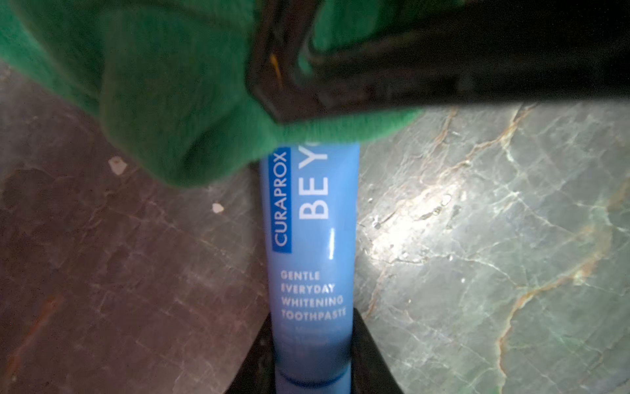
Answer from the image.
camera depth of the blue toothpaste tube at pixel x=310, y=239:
70 mm
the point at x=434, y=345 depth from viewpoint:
100 mm
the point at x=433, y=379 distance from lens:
101 mm
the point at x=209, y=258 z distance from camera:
95 mm
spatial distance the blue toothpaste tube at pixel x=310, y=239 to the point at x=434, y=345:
81 mm
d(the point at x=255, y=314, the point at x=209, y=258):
31 mm
